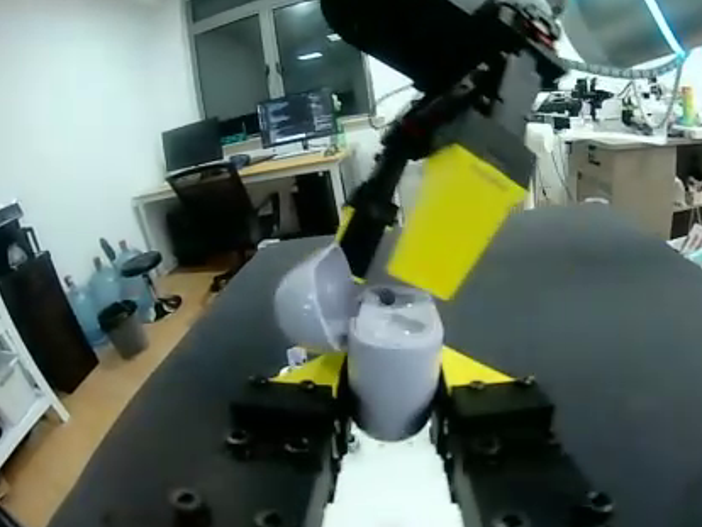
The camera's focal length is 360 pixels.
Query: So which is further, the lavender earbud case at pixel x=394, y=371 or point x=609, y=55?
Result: point x=609, y=55
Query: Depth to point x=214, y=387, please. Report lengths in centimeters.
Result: 33.4 centimeters
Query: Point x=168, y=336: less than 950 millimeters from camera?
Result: no
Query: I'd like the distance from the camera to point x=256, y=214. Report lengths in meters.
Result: 1.863 meters
